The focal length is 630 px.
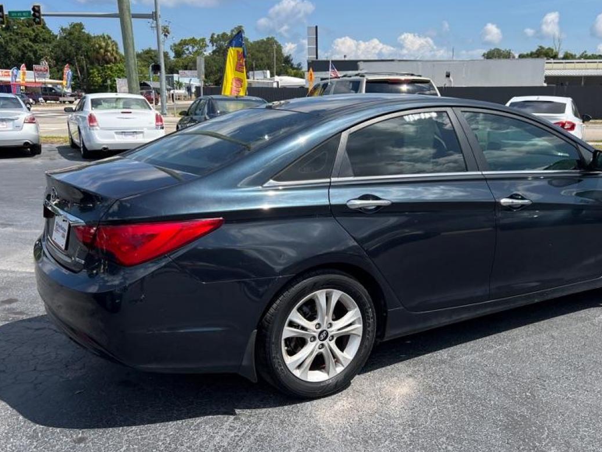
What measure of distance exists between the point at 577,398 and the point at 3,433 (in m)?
2.97

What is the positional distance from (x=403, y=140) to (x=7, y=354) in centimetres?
276

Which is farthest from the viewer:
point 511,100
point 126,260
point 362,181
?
point 511,100

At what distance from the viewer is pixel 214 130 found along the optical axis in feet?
13.3

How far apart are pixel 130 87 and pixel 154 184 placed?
18660 mm

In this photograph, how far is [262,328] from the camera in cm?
319

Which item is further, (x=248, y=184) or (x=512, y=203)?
(x=512, y=203)

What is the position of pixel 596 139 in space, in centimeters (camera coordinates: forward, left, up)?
(2049, -978, 286)

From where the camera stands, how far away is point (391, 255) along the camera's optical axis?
3.50 m

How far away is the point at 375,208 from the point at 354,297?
19.8 inches

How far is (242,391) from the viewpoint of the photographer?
353cm

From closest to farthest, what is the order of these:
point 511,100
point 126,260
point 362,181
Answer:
point 126,260
point 362,181
point 511,100

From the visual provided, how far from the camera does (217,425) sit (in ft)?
10.4

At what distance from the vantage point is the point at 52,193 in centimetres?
368

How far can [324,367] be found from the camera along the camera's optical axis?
3.44 meters

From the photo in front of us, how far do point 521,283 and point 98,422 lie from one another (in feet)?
8.88

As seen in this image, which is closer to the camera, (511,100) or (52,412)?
(52,412)

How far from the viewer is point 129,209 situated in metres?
3.01

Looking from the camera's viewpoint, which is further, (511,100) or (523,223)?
(511,100)

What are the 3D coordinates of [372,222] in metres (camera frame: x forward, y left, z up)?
(3.43, -0.39, 0.02)

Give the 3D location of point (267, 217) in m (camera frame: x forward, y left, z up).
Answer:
(3.15, 0.16, 0.04)

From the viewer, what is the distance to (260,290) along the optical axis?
10.2ft

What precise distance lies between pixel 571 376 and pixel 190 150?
264 cm
